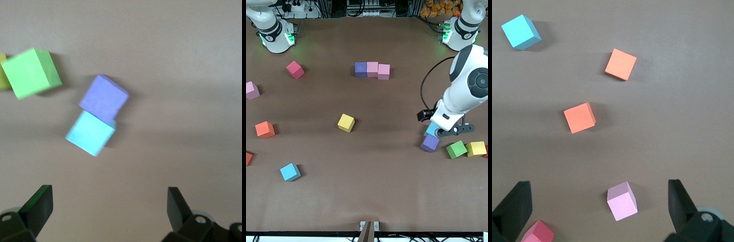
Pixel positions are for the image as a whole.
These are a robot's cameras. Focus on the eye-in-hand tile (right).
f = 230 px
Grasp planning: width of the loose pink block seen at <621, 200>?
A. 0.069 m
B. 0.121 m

A

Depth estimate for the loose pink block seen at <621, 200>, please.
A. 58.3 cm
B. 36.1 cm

A

